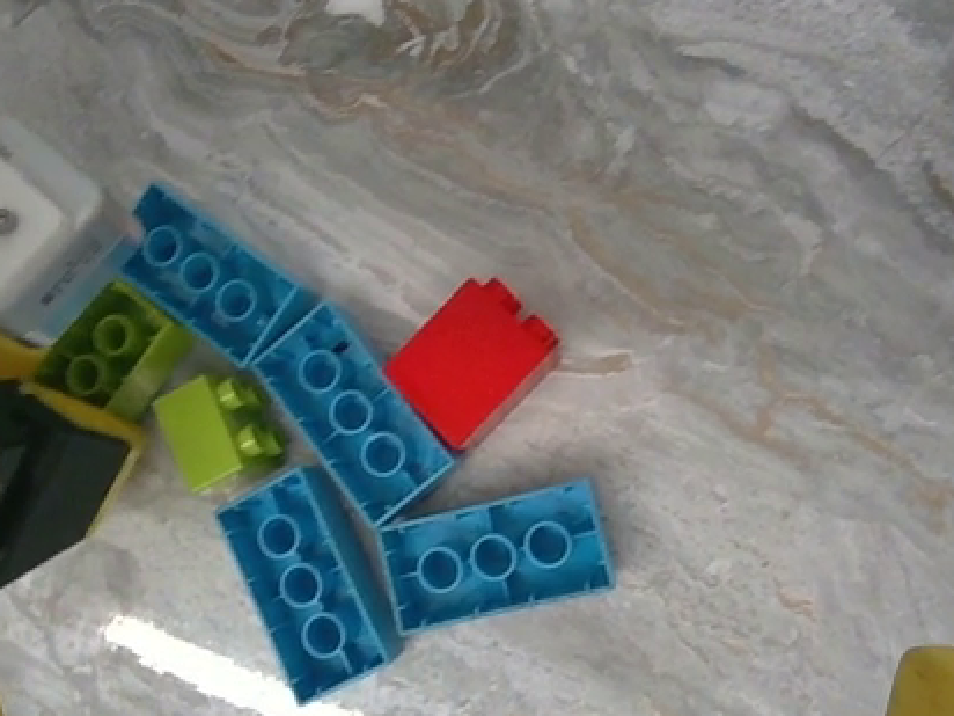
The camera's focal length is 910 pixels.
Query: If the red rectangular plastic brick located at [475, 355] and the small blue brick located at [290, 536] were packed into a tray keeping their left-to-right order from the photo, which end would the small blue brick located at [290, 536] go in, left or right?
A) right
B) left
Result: B
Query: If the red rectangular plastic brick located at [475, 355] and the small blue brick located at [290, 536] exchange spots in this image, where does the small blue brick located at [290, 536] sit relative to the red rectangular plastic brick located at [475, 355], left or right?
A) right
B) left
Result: A
